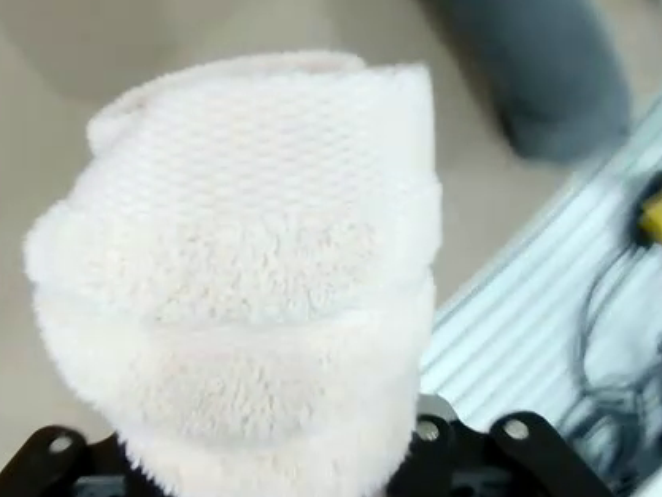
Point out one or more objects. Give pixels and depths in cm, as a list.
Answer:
- pink towel [248,275]: 7.7 cm

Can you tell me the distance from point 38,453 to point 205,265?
0.055 m

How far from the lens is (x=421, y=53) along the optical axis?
1.025 ft

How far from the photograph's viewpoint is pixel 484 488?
0.103 meters

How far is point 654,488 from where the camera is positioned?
729 millimetres

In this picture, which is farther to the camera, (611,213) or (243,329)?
(611,213)

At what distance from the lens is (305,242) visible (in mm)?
78

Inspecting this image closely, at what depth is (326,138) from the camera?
79mm

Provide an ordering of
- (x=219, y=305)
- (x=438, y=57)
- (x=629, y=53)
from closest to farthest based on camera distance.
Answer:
(x=219, y=305) < (x=438, y=57) < (x=629, y=53)

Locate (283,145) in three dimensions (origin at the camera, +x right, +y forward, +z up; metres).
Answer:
(-0.007, 0.079, 0.014)

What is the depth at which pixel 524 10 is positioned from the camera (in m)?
0.256

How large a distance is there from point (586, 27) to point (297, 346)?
0.265 meters

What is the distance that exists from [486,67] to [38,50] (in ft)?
0.760

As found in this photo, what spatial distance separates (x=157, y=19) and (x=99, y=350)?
0.741 feet

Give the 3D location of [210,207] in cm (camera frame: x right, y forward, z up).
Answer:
(-1.6, 7.8, 0.6)

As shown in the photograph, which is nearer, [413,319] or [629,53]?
[413,319]

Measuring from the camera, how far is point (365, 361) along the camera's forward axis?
8.5 cm

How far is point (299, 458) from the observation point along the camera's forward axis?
0.086 meters
